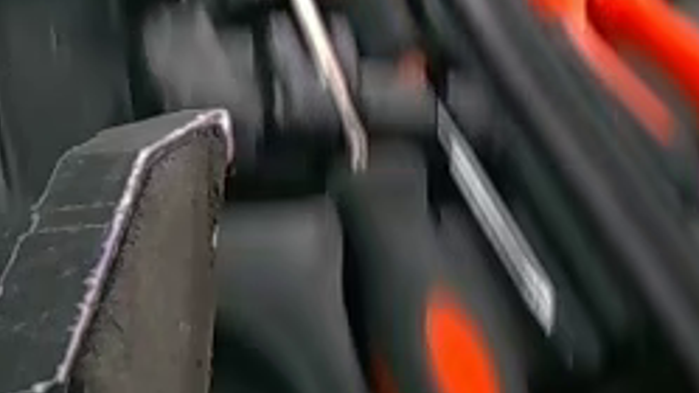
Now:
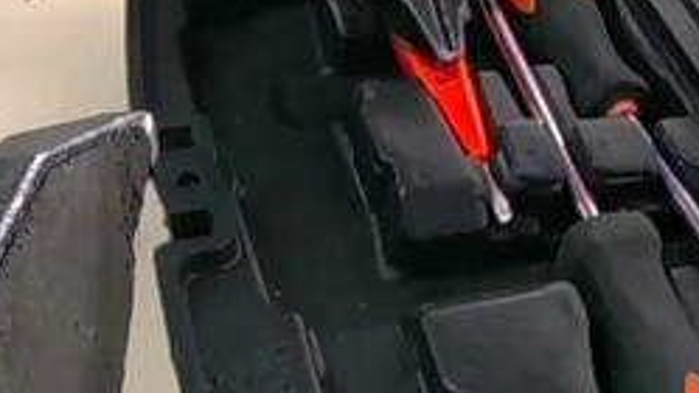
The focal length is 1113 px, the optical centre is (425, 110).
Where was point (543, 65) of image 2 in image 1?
[335, 22]
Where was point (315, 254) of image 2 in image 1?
hidden
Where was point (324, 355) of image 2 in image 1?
hidden
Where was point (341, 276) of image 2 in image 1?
hidden
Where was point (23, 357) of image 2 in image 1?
on the gripper
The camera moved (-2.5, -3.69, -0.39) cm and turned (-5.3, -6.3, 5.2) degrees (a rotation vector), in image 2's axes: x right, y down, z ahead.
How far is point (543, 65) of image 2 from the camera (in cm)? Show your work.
In image 1: (335, 22)
Lens distortion: small
Without the rotation = (335, 22) rotated by (5.3, 6.3, -5.2) degrees = (445, -79)
Disparity in y = -79 − 65 = -144 px
Pixels from centre = -79 − 110 = -189 px
Depth = (focal length × move down − pixels from centre × move ahead) / disparity = (1113 × (-3.69) − (-189) × (-0.39)) / (-144) = (-4106.97 − 73.71) / (-144) = -4180.68 / (-144) = 29.0 cm
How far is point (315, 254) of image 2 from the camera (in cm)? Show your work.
In image 1: hidden, so can't triangulate
Depth ≈ 24.8 cm
